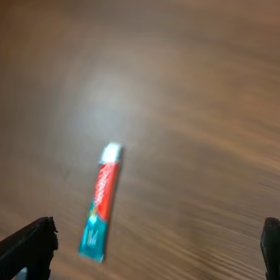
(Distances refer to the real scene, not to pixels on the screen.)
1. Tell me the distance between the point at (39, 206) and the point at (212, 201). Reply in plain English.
~223 mm
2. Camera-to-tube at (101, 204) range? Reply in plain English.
326 mm or so.
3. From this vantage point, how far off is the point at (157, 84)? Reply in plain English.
Roughly 337 mm from the viewpoint.
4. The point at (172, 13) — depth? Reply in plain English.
It's about 346 mm away.
